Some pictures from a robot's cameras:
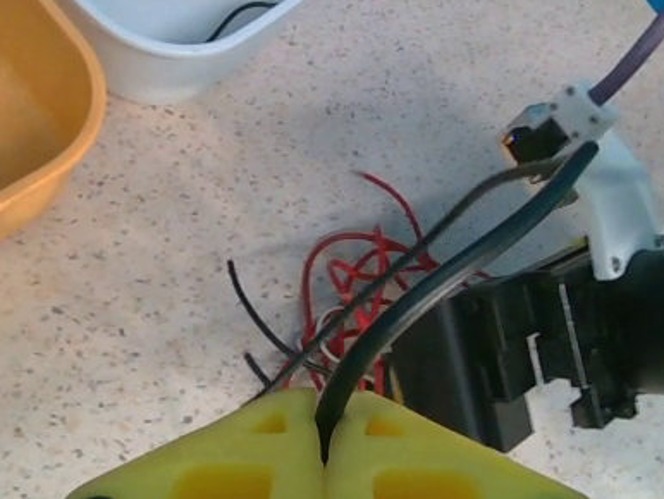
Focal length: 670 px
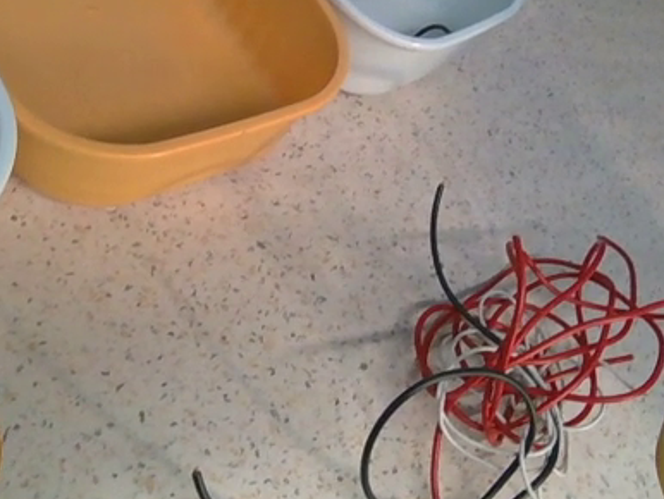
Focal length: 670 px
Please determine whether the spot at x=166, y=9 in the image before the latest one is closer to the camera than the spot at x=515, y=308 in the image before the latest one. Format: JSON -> {"result": false}
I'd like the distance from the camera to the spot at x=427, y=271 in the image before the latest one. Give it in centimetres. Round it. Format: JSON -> {"result_cm": 38}
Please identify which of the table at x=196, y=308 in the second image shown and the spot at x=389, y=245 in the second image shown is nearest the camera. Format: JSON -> {"result": "table at x=196, y=308 in the second image shown"}
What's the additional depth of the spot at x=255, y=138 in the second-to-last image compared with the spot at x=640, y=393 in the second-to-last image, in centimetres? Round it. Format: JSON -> {"result_cm": 10}
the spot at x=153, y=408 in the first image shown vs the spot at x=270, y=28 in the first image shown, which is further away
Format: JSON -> {"result": "spot at x=270, y=28 in the first image shown"}
